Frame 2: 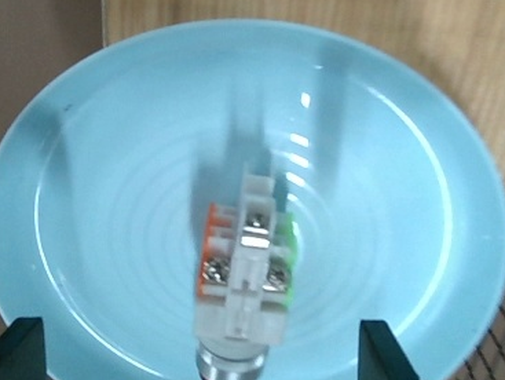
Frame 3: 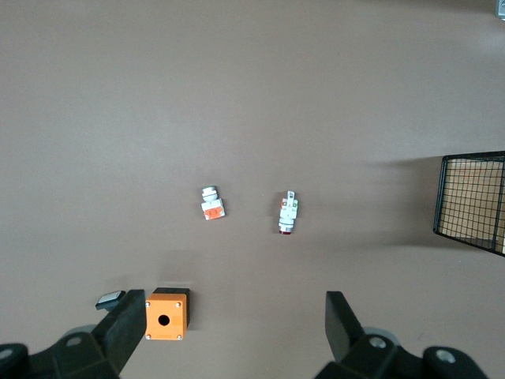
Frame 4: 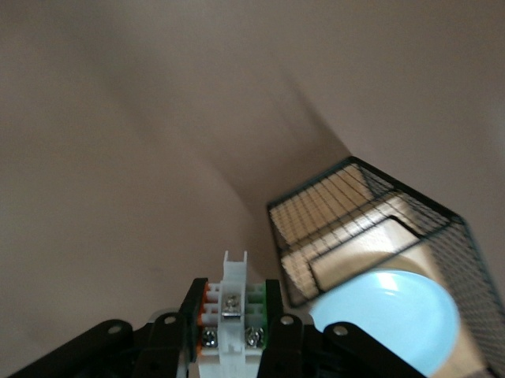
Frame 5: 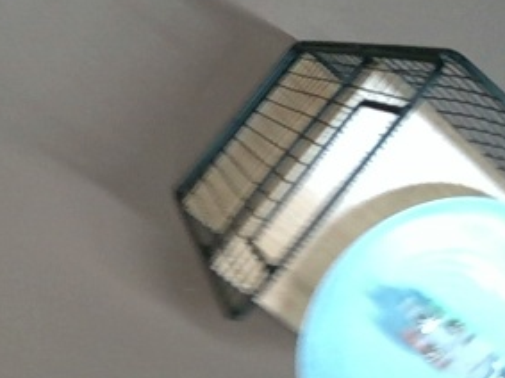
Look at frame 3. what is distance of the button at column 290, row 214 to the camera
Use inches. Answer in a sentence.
The photo places the button at column 290, row 214 at a depth of 22.9 inches.

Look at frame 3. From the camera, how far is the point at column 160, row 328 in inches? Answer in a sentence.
Looking through the camera, the point at column 160, row 328 is about 22.7 inches away.

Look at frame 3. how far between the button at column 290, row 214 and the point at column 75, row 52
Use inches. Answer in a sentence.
A string stretched from the button at column 290, row 214 to the point at column 75, row 52 would measure 20.6 inches.

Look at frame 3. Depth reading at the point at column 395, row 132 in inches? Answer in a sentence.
The depth at the point at column 395, row 132 is 23.7 inches.

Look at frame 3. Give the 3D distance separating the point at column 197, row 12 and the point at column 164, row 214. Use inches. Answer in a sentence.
Going straight from the point at column 197, row 12 to the point at column 164, row 214 covers 15.8 inches.

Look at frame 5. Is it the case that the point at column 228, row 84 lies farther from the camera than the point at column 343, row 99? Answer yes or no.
yes

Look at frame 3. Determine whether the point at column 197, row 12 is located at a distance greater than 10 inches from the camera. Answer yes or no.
yes

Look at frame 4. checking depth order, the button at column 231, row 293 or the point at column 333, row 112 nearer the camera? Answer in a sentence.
Comparing how far the button at column 231, row 293 and the point at column 333, row 112 are from the camera, the nearer is the button at column 231, row 293.

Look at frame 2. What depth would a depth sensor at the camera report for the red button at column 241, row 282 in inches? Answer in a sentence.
The depth at the red button at column 241, row 282 is 7.3 inches.

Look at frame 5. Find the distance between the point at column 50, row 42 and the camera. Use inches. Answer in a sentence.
The point at column 50, row 42 appears at a camera distance of 20.0 inches.

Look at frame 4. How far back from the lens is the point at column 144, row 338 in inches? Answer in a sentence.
In camera coordinates, the point at column 144, row 338 has a depth of 4.4 inches.

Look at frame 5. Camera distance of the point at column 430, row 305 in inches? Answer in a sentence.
Seen from the camera, the point at column 430, row 305 lies at a depth of 17.2 inches.

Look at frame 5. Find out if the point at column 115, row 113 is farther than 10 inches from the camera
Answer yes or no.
yes

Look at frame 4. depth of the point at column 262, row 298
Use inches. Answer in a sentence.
Along the camera's viewing axis, the point at column 262, row 298 is 5.5 inches out.

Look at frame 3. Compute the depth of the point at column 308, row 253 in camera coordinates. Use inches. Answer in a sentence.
The point at column 308, row 253 is at a depth of 24.6 inches.

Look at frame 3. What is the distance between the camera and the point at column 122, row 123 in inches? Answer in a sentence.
The point at column 122, row 123 sits 23.8 inches from the camera.

